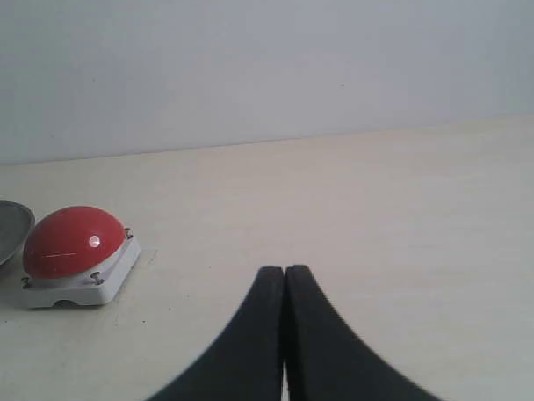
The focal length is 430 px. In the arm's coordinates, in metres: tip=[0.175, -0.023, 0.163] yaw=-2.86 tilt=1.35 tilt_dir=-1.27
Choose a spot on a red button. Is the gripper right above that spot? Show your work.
Red button: at (70, 246)
Spot straight below the gripper: below the image
Offset right in the image ~ -0.197 m
Offset up in the image ~ 0.211 m
Image right, in the arm's axes = (cos(yaw), sin(yaw)) = (cos(-2.86), sin(-2.86)) = (-0.961, -0.278)
Image up, in the arm's axes = (-sin(yaw), cos(yaw)) = (0.278, -0.961)
Move = offset right * image right + offset up * image up = -0.197 * (-0.961, -0.278) + 0.211 * (0.278, -0.961) = (0.248, -0.148) m
New position = tip + move = (0.175, -0.023) + (0.248, -0.148) = (0.423, -0.171) m
Distance to move = sqrt(0.248**2 + (-0.148)**2) = 0.289 m
Lined up (within 0.02 m)? 0.289 >= 0.02, so no
